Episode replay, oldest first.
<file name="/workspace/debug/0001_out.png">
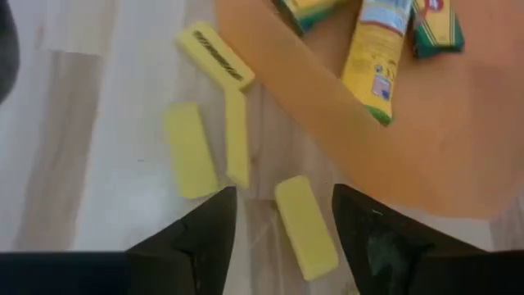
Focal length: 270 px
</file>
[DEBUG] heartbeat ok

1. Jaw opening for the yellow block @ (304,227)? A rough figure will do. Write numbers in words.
One inch
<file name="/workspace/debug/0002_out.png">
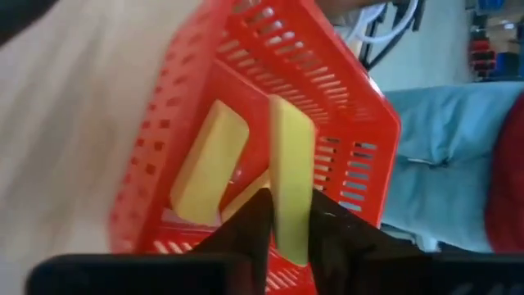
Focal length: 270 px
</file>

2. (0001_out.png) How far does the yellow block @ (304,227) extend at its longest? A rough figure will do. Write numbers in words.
Two inches
